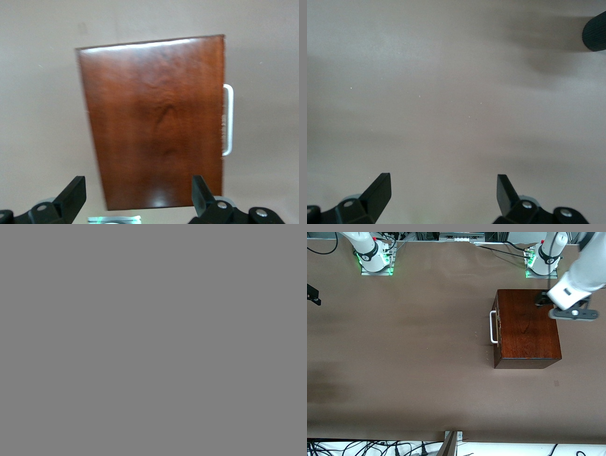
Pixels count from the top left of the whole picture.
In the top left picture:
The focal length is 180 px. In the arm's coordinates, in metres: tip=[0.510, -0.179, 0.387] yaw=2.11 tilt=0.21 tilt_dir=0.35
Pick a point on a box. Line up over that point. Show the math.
Box: pixel (154, 121)
Going straight down, the gripper lands at: (149, 118)
Error right in the image ≈ 0.010 m
Error up in the image ≈ -0.005 m
Image right, in the arm's axes = (cos(yaw), sin(yaw)) = (cos(2.11), sin(2.11)) = (-0.513, 0.858)
Image up, in the arm's axes = (-sin(yaw), cos(yaw)) = (-0.858, -0.513)
Move = error right × image right + error up × image up = 0.010 × (-0.513, 0.858) + (-0.005) × (-0.858, -0.513) = (-0.001, 0.011) m
Target = tip + move = (0.510, -0.179) + (-0.001, 0.011) = (0.509, -0.168) m
Distance to move = √((-0.001)² + 0.011²) = 0.011 m
Lined up before the move (within 0.02 m)? 0.011 < 0.02, so yes
